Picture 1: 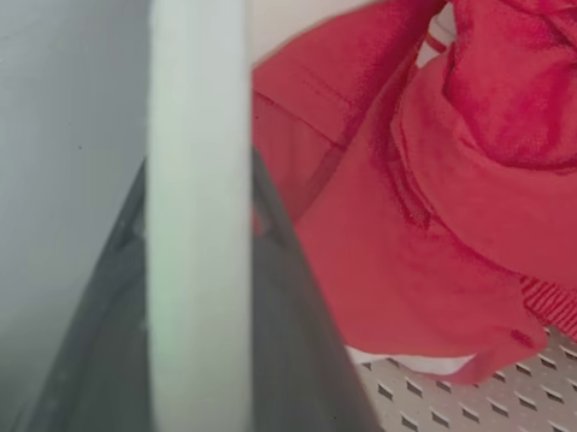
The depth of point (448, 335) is 0.24 meters.
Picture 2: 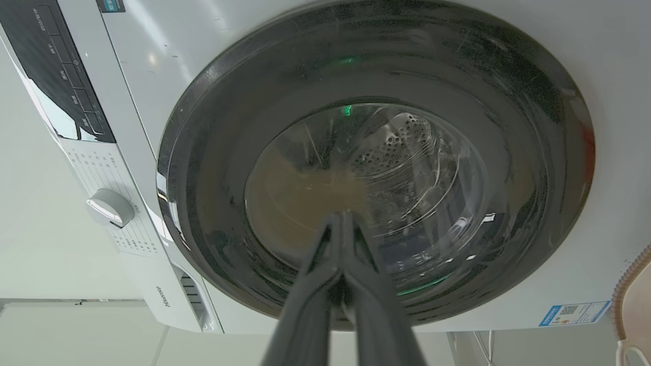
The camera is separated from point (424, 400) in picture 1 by 0.26 meters.
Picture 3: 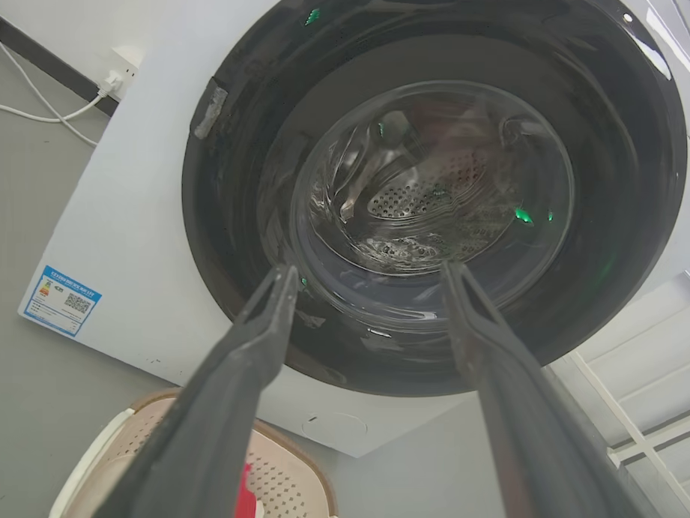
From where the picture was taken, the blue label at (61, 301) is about 0.50 meters away.
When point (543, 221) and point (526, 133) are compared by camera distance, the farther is point (543, 221).
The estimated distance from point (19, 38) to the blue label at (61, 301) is 0.80 meters.
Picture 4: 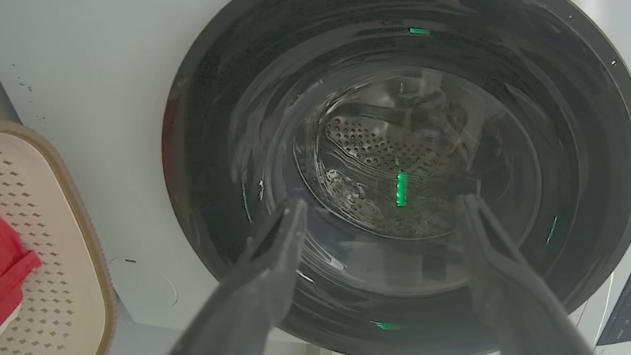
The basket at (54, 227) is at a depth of 0.48 meters.
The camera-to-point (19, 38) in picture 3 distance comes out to 0.88 meters.
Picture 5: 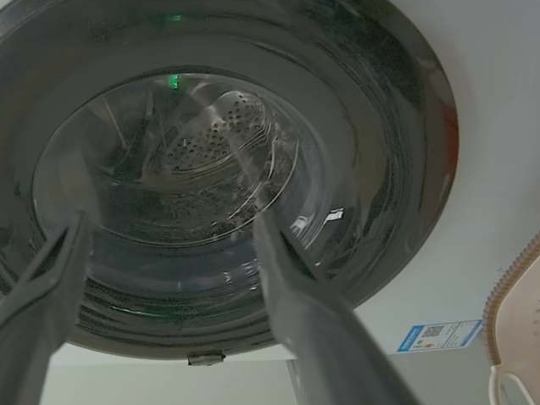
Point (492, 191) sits 0.53 meters from the camera.
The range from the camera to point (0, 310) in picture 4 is 0.46 meters.
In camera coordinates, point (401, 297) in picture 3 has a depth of 0.50 meters.
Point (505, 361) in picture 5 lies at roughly 0.52 meters from the camera.
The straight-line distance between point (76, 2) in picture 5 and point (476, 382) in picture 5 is 0.82 meters.
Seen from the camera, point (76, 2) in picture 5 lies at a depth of 0.25 meters.
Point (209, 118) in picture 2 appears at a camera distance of 0.32 meters.
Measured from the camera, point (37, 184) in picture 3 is 0.71 meters away.
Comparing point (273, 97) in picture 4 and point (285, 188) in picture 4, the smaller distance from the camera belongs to point (273, 97) in picture 4.
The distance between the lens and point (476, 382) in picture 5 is 0.78 meters.
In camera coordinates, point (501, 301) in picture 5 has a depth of 0.52 meters.
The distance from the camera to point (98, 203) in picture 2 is 0.43 meters.
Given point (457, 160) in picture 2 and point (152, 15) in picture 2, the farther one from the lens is point (457, 160) in picture 2.
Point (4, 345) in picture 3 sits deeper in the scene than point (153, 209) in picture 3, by 0.11 meters.
